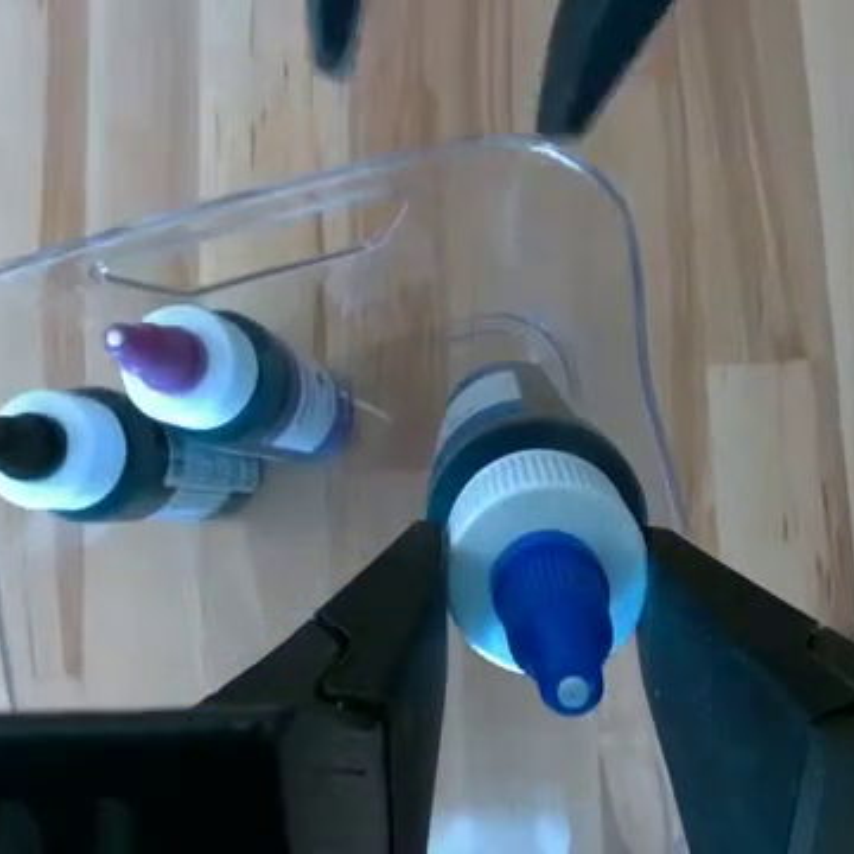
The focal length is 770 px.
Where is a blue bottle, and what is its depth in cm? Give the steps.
Location: (534, 496)
Opposite edges: (449, 539), (641, 539)
Size in pixels = 641 - 449 = 192 px
Actual size ~ 2.4 cm
Distance = focal length * actual size / size in pixels = 770 * 2.4 / 192 = 9.6 cm
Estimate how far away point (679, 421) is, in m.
0.262
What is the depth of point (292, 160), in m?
0.283
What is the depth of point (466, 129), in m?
0.279
